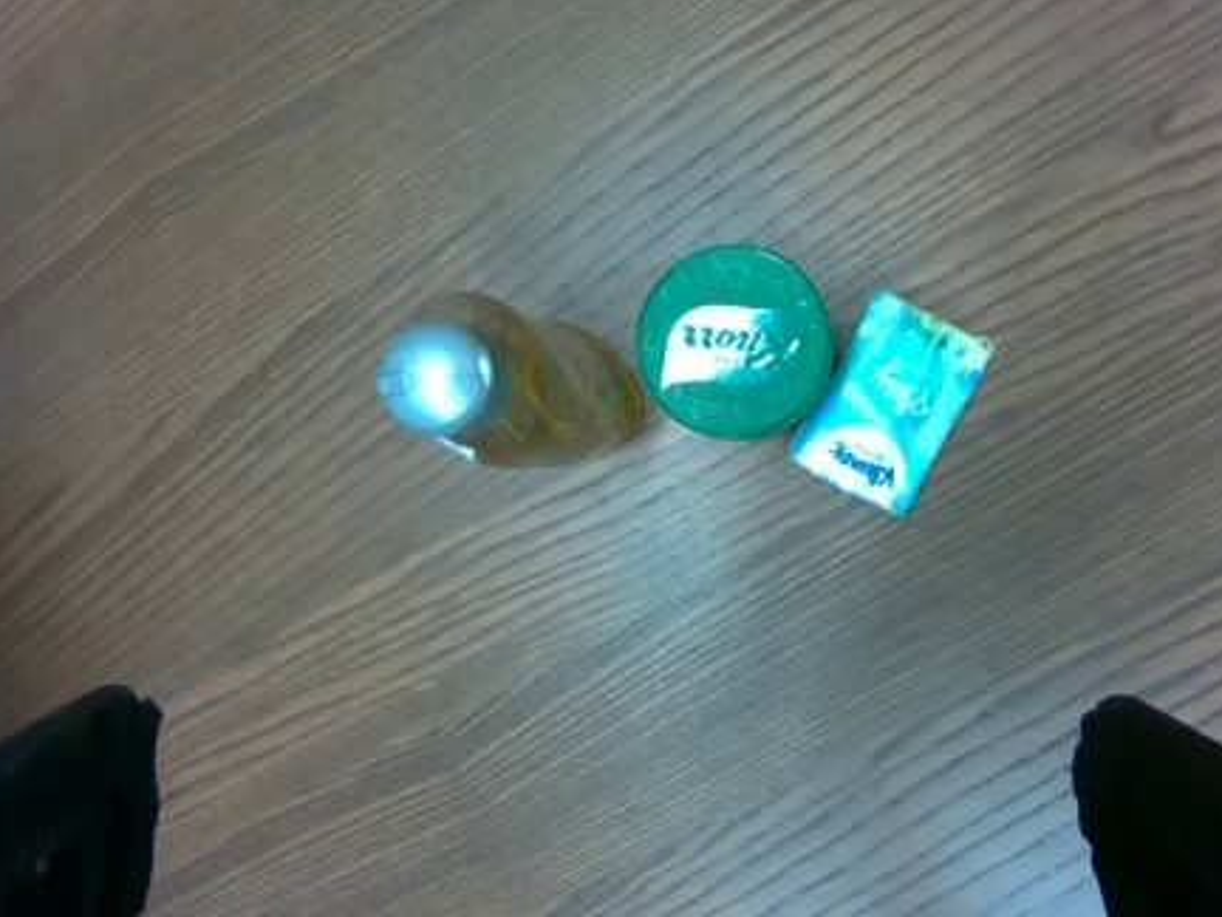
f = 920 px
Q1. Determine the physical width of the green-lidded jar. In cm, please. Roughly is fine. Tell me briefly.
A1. The green-lidded jar is roughly 6 centimeters across.

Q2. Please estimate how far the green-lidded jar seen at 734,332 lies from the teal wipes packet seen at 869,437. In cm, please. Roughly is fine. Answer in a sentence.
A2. The green-lidded jar seen at 734,332 and the teal wipes packet seen at 869,437 sit about 9 centimeters from each other.

